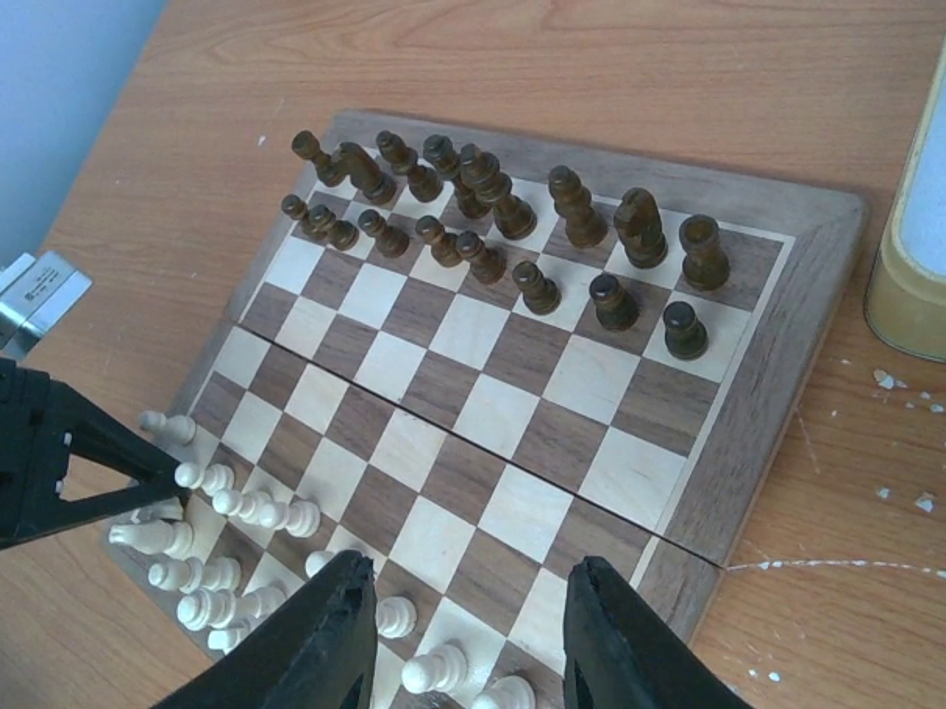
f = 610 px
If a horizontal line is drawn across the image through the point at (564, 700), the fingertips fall above it.
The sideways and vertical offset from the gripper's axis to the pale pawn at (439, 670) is 1.2 cm left and 12.0 cm down.
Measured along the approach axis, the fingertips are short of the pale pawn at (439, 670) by 7.1 cm.
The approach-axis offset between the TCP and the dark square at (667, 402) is 12.7 cm.
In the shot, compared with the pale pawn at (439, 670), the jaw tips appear higher.
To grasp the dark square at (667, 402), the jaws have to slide right.
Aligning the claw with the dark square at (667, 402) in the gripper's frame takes 7.1 cm right and 4.2 cm down.
